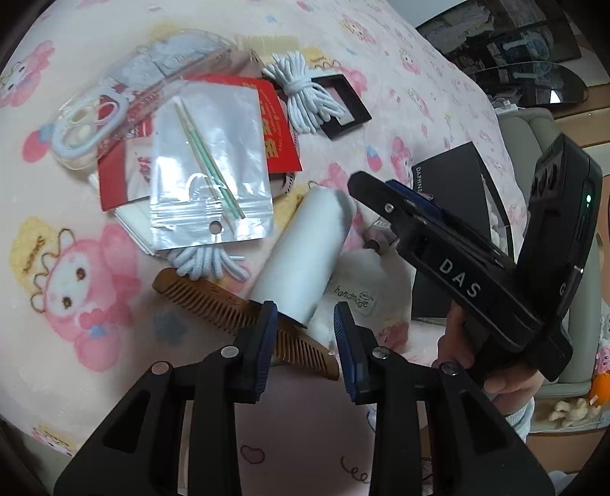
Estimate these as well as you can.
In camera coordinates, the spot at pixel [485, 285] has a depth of 3.0 inches.
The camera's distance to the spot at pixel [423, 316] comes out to 9.6 inches.
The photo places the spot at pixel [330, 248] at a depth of 6.3 inches.
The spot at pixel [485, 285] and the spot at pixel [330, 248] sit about 4.0 inches from each other.
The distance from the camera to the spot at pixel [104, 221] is 3.9 inches.
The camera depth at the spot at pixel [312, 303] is 5.7 inches.
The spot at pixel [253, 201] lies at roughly 5.4 inches from the camera.
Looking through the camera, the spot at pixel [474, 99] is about 28.1 inches away.
